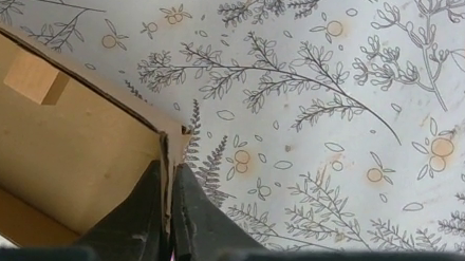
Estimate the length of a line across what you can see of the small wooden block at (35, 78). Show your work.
Actual size ≈ 3.0 cm
Endpoints: (12, 65), (60, 93)
Size in the image = √((60 − 12)² + (93 − 65)²) = 56 px
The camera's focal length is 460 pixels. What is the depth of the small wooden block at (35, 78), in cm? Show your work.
Depth = focal length × actual size ÷ size in the image = 460 × 3.0 ÷ 56 = 24.6 cm
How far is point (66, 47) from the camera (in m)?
0.28
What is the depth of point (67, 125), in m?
0.27
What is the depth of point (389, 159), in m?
0.27
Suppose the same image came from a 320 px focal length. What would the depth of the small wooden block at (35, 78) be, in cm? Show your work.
Depth = focal length × actual size ÷ size in the image = 320 × 3.0 ÷ 56 = 17.1 cm
